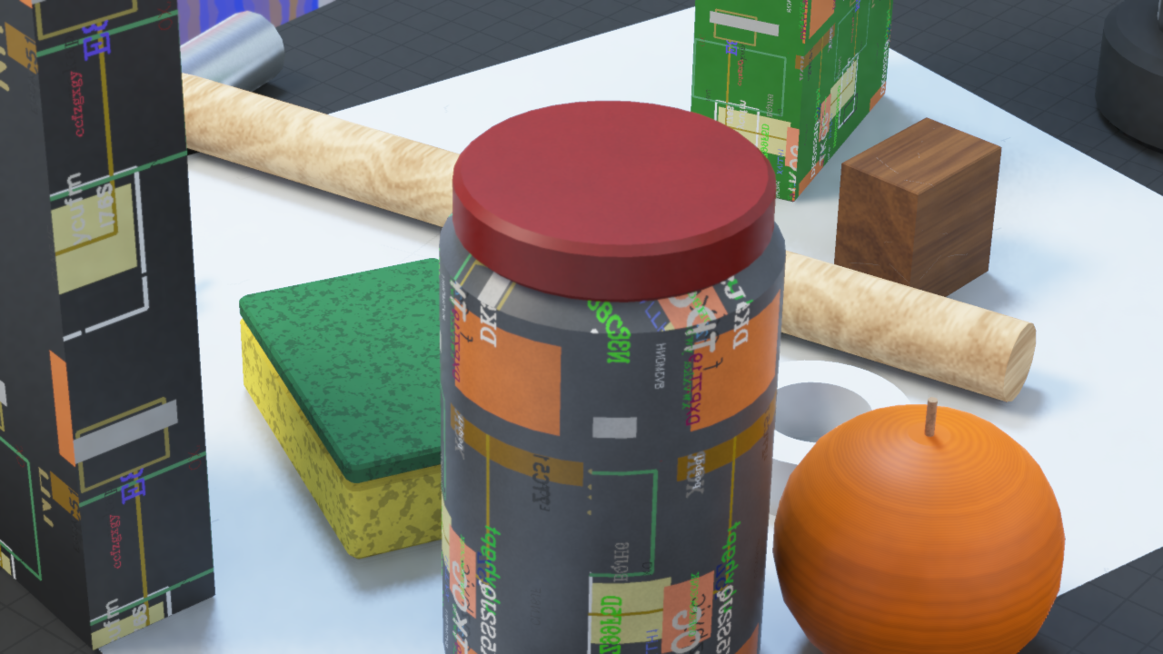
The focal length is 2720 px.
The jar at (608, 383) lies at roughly 62.0 centimeters from the camera.
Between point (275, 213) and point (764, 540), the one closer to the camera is point (764, 540).
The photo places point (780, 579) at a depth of 69.3 centimeters.
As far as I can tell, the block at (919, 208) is 84.0 centimeters from the camera.
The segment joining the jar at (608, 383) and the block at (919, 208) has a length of 24.6 centimeters.
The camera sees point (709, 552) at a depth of 65.5 centimeters.
